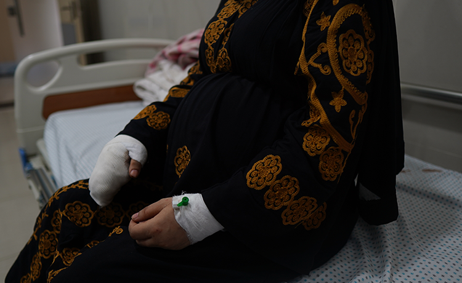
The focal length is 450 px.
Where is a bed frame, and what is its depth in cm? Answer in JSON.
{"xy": [69, 96], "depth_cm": 182.9}
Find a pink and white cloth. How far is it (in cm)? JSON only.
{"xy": [169, 67], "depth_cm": 175.2}
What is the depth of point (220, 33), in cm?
98.8
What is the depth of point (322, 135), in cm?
82.0
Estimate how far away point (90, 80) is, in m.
1.865
